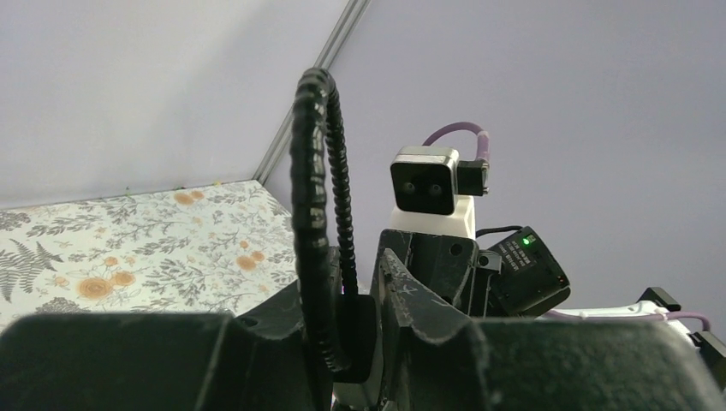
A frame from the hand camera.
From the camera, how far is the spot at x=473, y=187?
Depth: 23.8 centimeters.

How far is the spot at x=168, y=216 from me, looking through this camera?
It's roughly 71.9 centimeters from the lens.

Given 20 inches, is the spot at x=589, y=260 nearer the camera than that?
no

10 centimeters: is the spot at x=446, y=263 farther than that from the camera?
yes

